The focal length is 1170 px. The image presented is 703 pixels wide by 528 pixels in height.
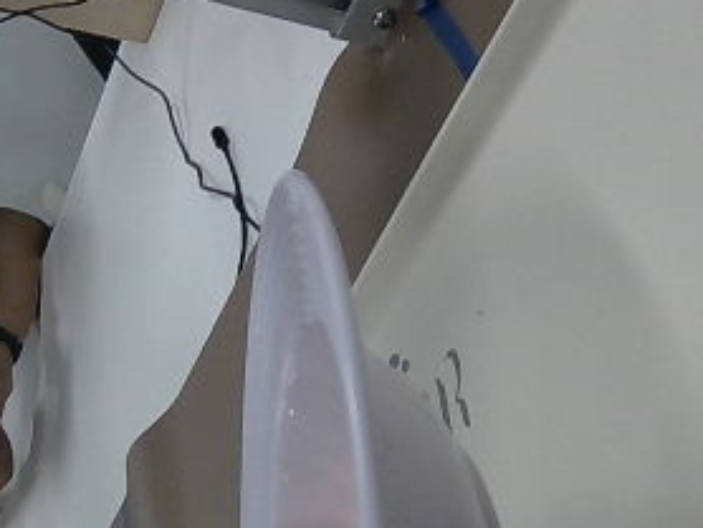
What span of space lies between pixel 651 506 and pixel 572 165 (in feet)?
0.356

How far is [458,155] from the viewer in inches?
16.25

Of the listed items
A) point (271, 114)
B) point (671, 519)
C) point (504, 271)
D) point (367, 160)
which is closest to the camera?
point (671, 519)

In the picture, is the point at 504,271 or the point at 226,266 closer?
the point at 504,271

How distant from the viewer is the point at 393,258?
439 mm

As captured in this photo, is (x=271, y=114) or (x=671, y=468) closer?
(x=671, y=468)

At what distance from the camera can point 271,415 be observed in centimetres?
29.8

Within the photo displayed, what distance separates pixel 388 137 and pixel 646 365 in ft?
0.584

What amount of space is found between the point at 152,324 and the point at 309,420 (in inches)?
30.48

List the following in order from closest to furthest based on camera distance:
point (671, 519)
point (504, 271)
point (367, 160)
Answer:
point (671, 519), point (504, 271), point (367, 160)

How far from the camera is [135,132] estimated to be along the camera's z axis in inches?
46.94

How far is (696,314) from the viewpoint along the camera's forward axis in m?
0.310

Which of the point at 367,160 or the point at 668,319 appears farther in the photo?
the point at 367,160

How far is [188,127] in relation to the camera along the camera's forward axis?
1.031 meters

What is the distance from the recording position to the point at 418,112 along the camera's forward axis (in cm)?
45.2

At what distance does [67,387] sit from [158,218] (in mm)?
296

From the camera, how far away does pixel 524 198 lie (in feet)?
1.260

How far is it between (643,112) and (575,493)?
11.2cm

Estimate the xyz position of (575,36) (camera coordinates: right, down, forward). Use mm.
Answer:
(70, -72, 373)

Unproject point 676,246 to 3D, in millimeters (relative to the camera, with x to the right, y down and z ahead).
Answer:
(88, -5, 321)

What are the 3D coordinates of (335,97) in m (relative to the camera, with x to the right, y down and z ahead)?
(-0.007, -0.074, 0.517)

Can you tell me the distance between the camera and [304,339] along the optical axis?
27.5 centimetres

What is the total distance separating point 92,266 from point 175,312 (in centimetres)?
29.3
